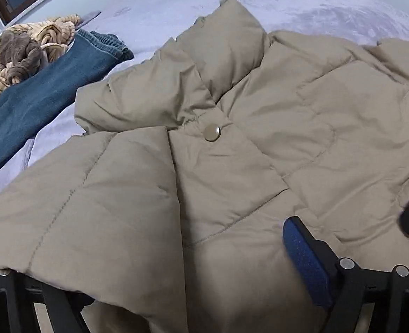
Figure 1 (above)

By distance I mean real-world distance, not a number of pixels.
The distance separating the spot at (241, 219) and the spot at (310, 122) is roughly 0.094 m.
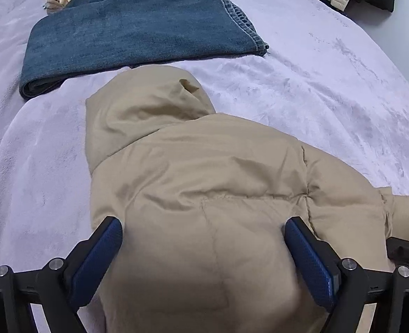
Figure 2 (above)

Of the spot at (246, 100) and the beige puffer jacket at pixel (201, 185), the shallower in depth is the beige puffer jacket at pixel (201, 185).
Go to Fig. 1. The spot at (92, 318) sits 0.096 m from the camera.
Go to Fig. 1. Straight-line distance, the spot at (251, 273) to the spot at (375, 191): 0.098 m.
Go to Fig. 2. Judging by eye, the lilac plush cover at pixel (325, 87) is 0.331 m from the camera.
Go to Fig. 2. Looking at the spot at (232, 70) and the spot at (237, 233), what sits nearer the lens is the spot at (237, 233).
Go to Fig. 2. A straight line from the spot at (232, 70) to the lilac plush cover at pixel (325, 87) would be 0.175 m long.
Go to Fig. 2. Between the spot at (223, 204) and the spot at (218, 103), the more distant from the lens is the spot at (218, 103).
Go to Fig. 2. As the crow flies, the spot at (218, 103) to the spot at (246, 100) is 0.039 m.
